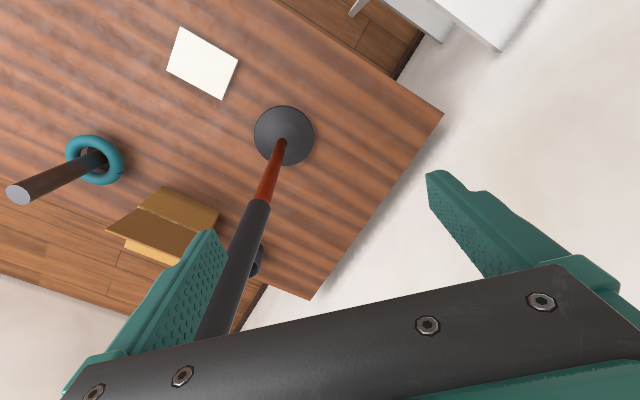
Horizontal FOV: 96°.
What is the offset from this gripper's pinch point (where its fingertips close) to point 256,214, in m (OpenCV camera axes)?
(-0.067, 0.006, 0.155)

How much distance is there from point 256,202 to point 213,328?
148 mm

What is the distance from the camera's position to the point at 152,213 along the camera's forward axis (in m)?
0.614

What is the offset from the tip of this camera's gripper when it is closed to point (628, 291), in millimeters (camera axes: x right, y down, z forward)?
(296, 79, 127)

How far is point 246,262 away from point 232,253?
0.049 feet

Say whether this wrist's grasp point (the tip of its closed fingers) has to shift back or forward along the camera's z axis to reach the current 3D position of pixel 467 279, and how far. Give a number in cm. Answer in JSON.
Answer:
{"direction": "forward", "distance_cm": 30.3}

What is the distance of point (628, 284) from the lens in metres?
0.282

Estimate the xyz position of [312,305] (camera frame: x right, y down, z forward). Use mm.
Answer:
(-25, 356, 980)

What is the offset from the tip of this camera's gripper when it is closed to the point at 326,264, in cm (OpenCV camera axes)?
(1.8, 17.3, 66.8)

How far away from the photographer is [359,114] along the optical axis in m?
0.646

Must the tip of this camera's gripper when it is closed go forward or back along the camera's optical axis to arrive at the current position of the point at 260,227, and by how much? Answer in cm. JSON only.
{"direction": "forward", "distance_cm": 14.7}

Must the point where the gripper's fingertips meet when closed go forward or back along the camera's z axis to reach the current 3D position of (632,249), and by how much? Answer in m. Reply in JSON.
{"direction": "forward", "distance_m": 0.139}

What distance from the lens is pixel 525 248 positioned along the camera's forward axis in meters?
0.081

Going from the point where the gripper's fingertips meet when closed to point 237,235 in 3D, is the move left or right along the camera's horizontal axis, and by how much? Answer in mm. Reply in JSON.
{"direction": "left", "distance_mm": 80}

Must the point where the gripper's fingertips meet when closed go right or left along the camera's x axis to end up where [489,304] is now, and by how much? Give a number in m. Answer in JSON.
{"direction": "right", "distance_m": 0.032}

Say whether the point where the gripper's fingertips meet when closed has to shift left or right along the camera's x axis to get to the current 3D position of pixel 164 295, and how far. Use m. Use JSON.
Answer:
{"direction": "left", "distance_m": 0.059}

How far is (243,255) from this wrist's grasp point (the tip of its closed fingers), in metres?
0.136

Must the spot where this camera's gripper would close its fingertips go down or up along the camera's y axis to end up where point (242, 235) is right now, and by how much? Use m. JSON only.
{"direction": "down", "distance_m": 0.025}

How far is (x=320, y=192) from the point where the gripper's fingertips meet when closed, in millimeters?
573
